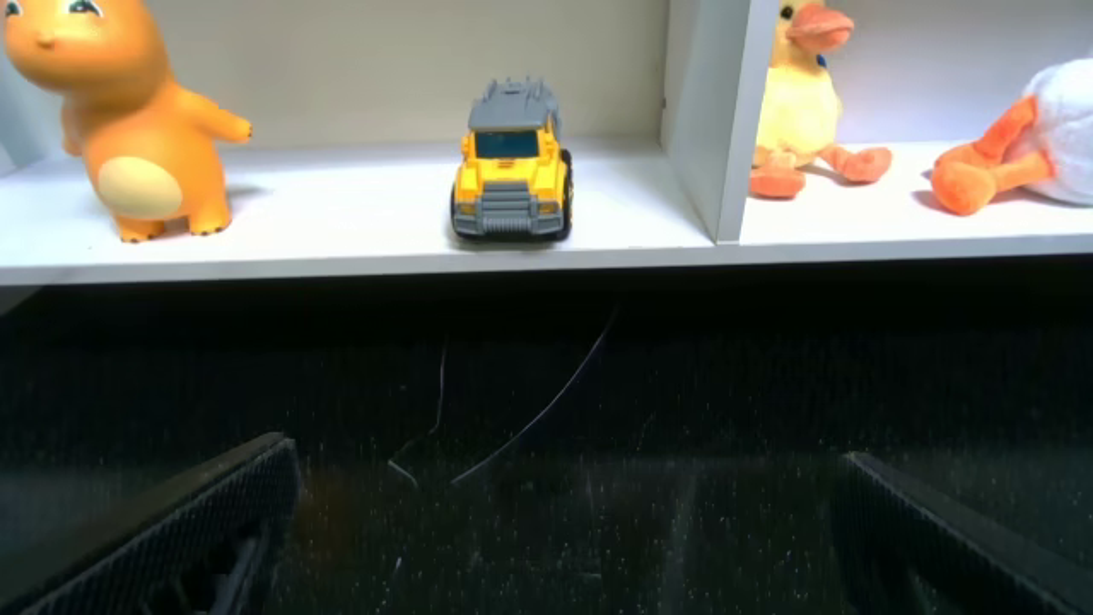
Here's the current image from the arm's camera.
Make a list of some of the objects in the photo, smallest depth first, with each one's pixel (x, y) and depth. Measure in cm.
- yellow toy truck: [514, 175], 27.9 cm
- orange dinosaur figurine: [146, 142], 29.4 cm
- white and orange plush toy: [1044, 144], 29.4 cm
- yellow plush duck: [801, 108], 32.9 cm

